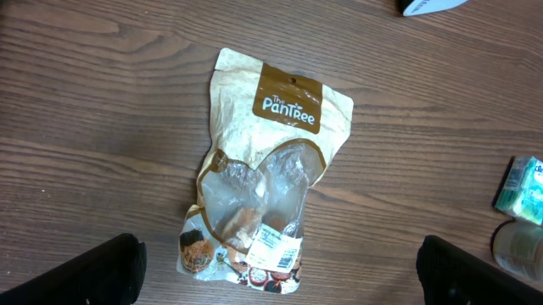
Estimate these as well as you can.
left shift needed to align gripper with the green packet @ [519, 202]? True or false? False.
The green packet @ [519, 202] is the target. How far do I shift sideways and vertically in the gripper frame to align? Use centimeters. right by 31 and down by 13
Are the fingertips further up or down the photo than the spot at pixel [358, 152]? Down.
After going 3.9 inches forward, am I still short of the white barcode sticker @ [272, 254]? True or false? True.
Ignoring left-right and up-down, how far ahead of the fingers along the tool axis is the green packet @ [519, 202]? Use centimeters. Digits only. 21
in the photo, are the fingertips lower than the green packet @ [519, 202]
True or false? True.
